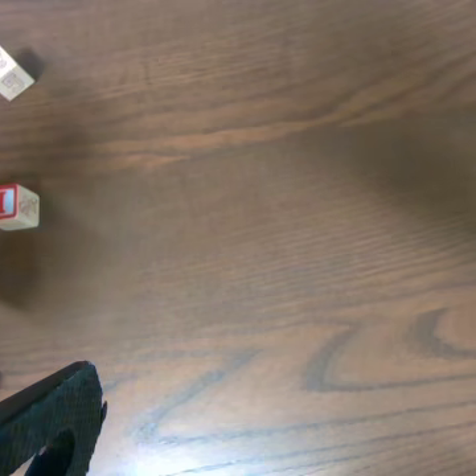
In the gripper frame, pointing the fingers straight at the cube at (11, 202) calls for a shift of 24 cm left and 5 cm down.
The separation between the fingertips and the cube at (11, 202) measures 36 cm.
